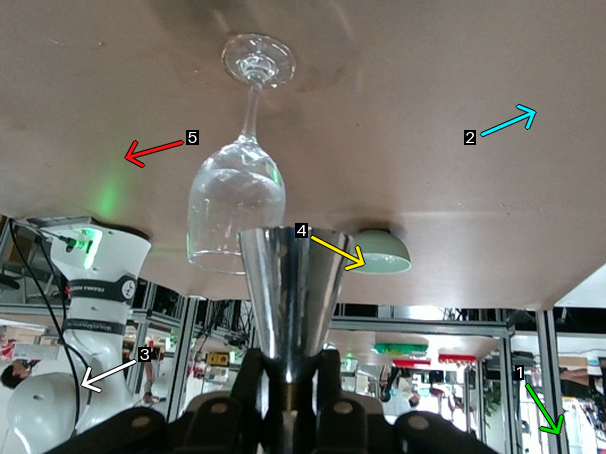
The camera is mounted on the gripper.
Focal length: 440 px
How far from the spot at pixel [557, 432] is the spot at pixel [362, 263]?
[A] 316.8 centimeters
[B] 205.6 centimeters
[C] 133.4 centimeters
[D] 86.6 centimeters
D
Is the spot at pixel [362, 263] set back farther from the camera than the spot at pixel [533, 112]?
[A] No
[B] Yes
B
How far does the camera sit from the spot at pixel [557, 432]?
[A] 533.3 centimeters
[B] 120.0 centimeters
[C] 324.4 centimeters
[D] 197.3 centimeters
B
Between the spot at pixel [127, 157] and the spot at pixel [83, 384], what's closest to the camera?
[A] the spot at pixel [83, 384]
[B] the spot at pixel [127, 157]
B
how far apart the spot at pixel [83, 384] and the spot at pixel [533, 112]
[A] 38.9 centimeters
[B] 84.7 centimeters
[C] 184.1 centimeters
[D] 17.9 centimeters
B
